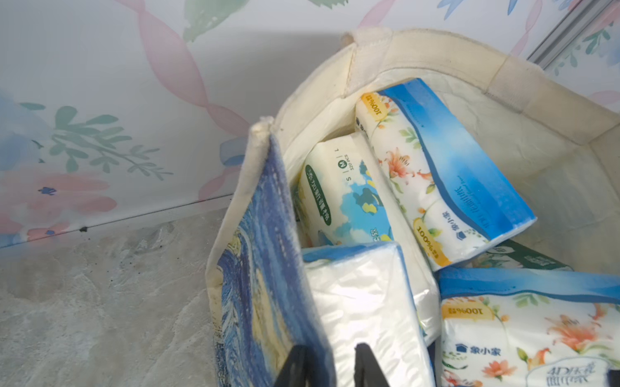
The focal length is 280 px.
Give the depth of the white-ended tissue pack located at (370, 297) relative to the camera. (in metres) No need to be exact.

0.11 metres

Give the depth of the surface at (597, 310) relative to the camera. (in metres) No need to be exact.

0.14 metres

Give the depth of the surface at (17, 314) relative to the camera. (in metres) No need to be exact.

0.29 metres

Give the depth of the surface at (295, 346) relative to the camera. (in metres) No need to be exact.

0.09 metres

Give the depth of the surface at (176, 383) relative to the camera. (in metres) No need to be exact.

0.29 metres

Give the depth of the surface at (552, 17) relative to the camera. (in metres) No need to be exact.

0.43 metres

